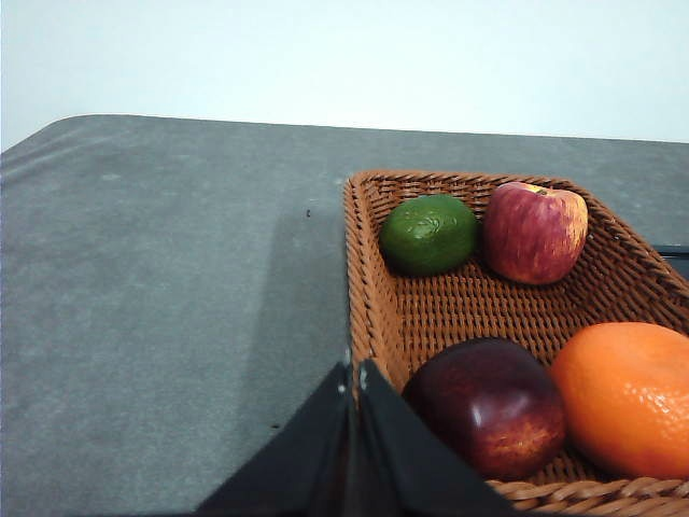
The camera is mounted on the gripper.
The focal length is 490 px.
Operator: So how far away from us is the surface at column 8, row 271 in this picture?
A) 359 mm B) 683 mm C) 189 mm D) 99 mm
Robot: A
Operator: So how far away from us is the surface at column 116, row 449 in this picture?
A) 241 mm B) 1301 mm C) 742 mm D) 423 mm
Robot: A
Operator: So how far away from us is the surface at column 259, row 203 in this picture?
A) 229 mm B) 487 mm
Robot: B
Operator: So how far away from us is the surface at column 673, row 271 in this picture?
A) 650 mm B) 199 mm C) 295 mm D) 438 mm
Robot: C
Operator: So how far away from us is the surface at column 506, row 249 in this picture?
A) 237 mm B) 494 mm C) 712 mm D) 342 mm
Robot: D
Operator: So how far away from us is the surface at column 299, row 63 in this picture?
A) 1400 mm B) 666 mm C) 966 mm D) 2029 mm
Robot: B
